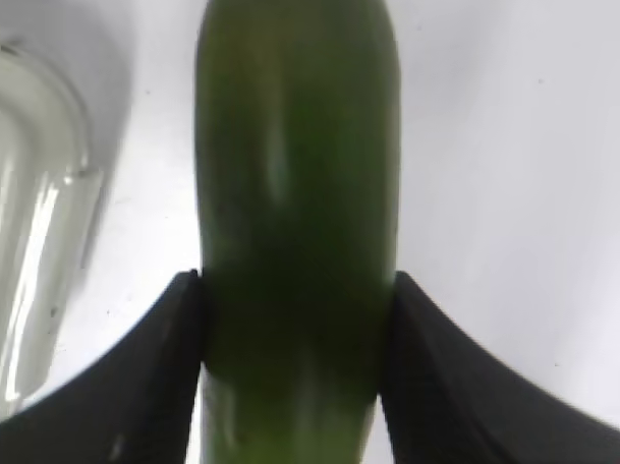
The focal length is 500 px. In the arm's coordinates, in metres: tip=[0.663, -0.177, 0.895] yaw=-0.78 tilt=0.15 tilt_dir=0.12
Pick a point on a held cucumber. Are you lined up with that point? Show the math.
Held cucumber: at (295, 159)
Spot straight below the gripper: (291, 306)
Offset right in the image ≈ -0.001 m
Offset up in the image ≈ 0.042 m
Image right, in the arm's axes = (cos(yaw), sin(yaw)) = (cos(-0.78), sin(-0.78)) = (0.711, -0.703)
Image up, in the arm's axes = (-sin(yaw), cos(yaw)) = (0.703, 0.711)
Move = offset right · image right + offset up · image up = -0.001 · (0.711, -0.703) + 0.042 · (0.703, 0.711) = (0.029, 0.031) m
Goal = tip + move = (0.663, -0.177) + (0.029, 0.031) = (0.692, -0.146) m
Length of the move = √(0.029² + 0.031²) = 0.042 m
Lined up (within 0.02 m)? 0.042 ≥ 0.02, so no
